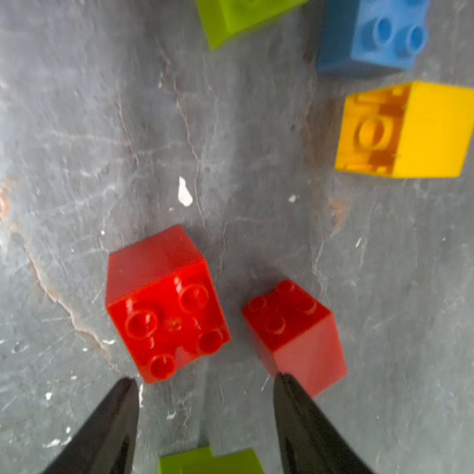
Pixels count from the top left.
Where does the blue brick at (x=375, y=33) sit laterally compared with the fingertips?
=> Right by 5.8 centimetres.
Please estimate how far the yellow brick at (x=407, y=130) lies ahead of the gripper tips along its pointing axis.
=> Roughly 4.2 centimetres.
The blue brick at (x=375, y=33) — how far ahead of the fingertips along the approach axis?
=> Roughly 5.0 centimetres.
Find the gripper-frame vertical offset from the pointing axis to the blue brick at (x=375, y=33).
=> Up by 10.5 centimetres.
Aligning with the yellow brick at (x=407, y=130). Lateral correction? Vertical correction?
=> Right by 7.4 centimetres and up by 7.6 centimetres.
